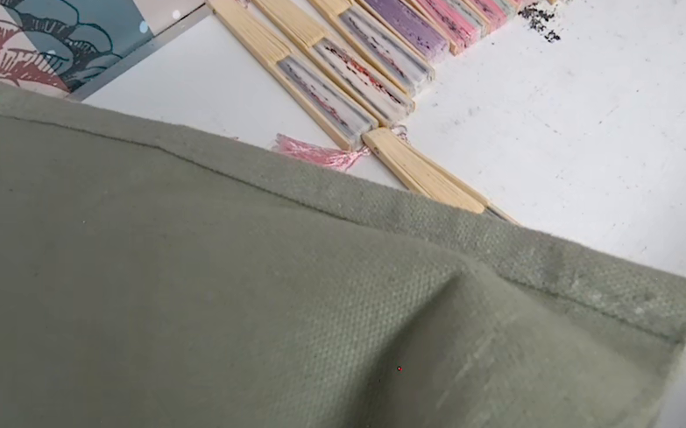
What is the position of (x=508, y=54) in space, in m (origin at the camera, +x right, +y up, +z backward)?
(0.138, 0.122, -0.474)

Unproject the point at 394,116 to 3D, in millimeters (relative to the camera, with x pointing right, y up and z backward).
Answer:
(42, 69, -451)

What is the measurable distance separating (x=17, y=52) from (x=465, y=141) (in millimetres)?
368

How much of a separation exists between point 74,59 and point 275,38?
17.8 centimetres

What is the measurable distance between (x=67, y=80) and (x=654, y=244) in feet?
1.63

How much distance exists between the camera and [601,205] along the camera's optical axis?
0.40 meters

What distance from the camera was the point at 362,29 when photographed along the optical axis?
0.50 meters

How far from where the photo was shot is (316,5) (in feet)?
1.72

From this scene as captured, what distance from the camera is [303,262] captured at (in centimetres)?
13.0

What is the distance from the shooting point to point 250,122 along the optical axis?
1.576 ft

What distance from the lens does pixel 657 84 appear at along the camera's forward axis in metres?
0.44

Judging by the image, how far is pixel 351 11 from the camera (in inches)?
20.13

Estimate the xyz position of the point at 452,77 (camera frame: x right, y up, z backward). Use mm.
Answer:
(91, 102, -471)

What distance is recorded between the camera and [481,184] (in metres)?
0.42

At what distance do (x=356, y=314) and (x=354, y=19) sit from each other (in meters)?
0.42

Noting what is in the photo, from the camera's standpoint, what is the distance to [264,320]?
0.13 metres
